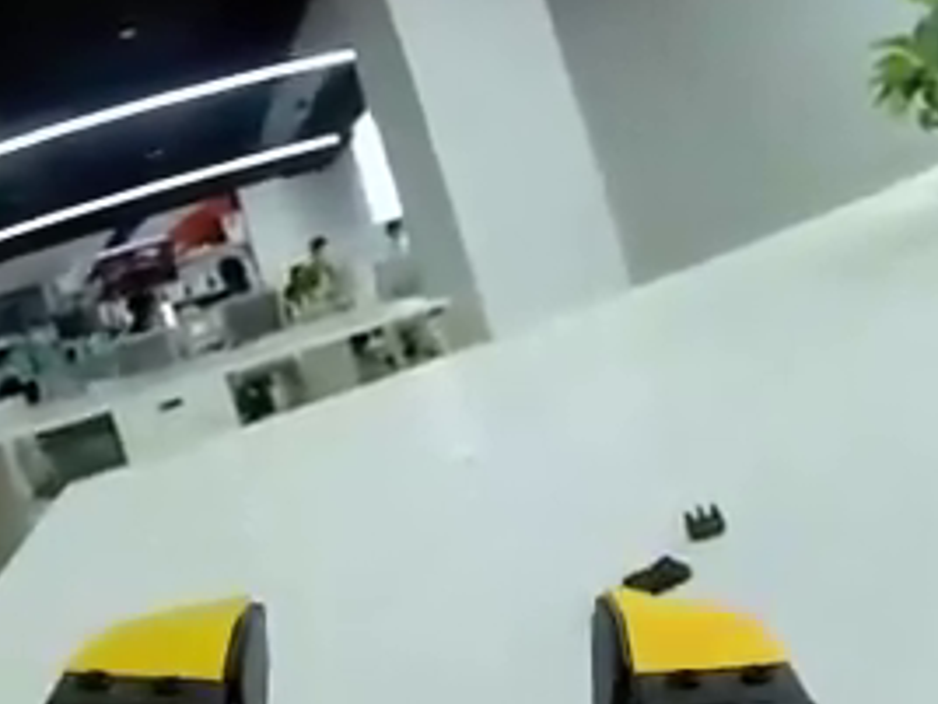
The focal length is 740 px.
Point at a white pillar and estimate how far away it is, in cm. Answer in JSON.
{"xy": [467, 89], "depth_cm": 315.8}
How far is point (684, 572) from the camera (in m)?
0.300
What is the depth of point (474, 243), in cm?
308.5
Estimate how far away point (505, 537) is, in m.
0.419
